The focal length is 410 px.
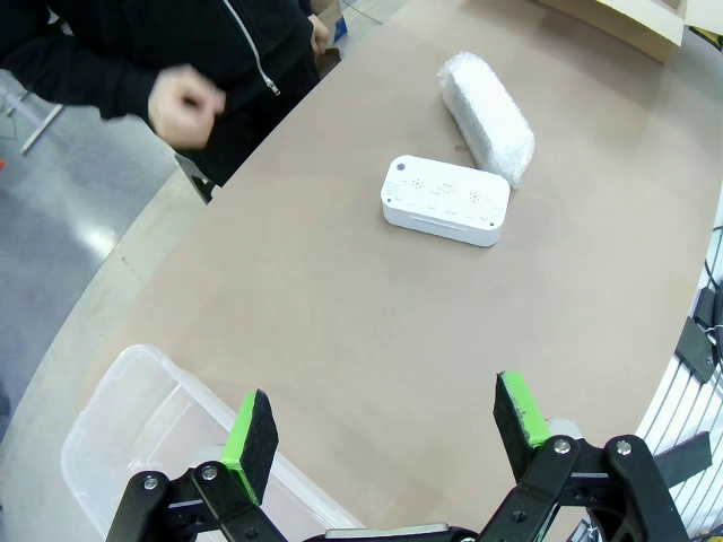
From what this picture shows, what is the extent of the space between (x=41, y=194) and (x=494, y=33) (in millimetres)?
2420

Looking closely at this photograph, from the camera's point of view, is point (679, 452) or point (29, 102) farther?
point (29, 102)

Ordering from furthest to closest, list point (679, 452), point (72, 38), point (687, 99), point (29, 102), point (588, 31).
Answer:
point (29, 102) → point (588, 31) → point (687, 99) → point (679, 452) → point (72, 38)

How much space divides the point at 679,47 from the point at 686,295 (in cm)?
50.4

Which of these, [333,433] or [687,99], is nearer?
[333,433]

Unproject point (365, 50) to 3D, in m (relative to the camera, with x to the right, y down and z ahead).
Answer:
(0.006, -0.357, 0.577)

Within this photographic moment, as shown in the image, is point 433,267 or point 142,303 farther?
point 142,303

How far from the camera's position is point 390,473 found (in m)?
0.389

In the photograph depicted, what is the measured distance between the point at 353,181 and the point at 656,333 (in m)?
0.415

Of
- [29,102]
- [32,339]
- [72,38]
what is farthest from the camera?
[29,102]

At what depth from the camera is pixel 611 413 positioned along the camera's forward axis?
36.8cm

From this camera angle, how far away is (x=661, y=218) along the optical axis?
422 mm

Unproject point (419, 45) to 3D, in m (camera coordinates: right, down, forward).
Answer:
(0.091, -0.361, 0.565)

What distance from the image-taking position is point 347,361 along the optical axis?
17.06 inches

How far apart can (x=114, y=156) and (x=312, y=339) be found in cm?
193.3

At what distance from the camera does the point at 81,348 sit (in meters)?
1.469

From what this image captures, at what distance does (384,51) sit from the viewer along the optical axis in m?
0.571

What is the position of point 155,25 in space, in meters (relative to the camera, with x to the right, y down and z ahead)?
(-0.275, -0.336, 0.423)

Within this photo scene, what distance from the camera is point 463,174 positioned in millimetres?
430

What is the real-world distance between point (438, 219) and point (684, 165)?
0.392m

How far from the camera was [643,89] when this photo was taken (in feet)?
1.591

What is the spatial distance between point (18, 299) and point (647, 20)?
258.8 cm

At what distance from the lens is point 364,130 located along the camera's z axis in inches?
20.65
